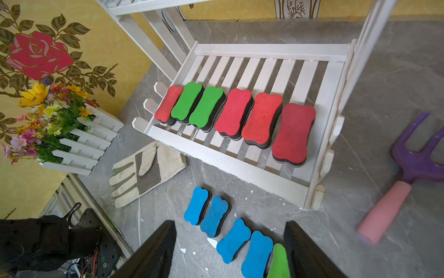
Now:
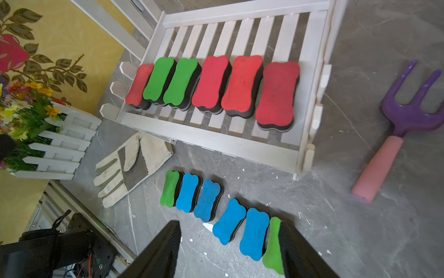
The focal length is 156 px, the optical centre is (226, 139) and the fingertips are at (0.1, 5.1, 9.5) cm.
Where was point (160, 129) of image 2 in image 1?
[182, 146]
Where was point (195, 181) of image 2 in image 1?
[204, 196]
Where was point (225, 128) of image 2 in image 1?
[242, 155]
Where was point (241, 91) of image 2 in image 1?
[260, 125]
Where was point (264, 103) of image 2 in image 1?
[281, 139]
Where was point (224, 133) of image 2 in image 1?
[240, 160]
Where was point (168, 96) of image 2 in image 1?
[193, 118]
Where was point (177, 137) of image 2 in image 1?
[197, 156]
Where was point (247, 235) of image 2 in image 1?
[250, 257]
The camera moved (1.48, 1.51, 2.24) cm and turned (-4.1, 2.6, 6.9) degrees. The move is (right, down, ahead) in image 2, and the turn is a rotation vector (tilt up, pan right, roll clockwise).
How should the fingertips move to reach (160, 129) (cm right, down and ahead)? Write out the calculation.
Same point in image 1: (182, 146)
Lens distortion: small
With the camera's turn undone = (182, 146) rotated by (4.1, -2.6, -6.9) degrees = (175, 141)
Parallax in x = 175 - 160 = 15 px
Pixels from centre = 175 - 226 = -51 px
Depth = (focal length × move right - pixels from centre × move ahead) / parallax = (156 × 1.48 - (-51) × 2.24) / 15 = (230.88 - (-114.24)) / 15 = 345.12 / 15 = 23.0 cm
Right of the camera = (x - centre x) × depth / focal length = (160 - 226) × 23.0 / 156 = -9.7 cm
Down from the camera = (y - centre y) × depth / focal length = (129 - 139) × 23.0 / 156 = -1.5 cm
Offset = (right, down, depth) - fingertips = (-9.7, -1.5, 23.0) - (0.1, 5.1, 9.5) = (-9.8, -6.6, 13.5) cm
Is that point where the fingertips would close? no
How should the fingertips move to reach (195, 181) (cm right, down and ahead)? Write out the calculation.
Same point in image 1: (204, 196)
Lens distortion: small
With the camera's turn undone = (204, 196) rotated by (4.1, -2.6, -6.9) degrees = (204, 187)
Parallax in x = 204 - 195 = 9 px, too small to triangulate
Depth by eye ≈ 32.6 cm
Right of the camera ≈ -6.5 cm
Down from the camera ≈ 8.1 cm
Offset = (right, down, depth) - fingertips = (-6.5, 8.1, 32.6) - (0.1, 5.1, 9.5) = (-6.6, 3.0, 23.1) cm
Is that point where the fingertips would close? no
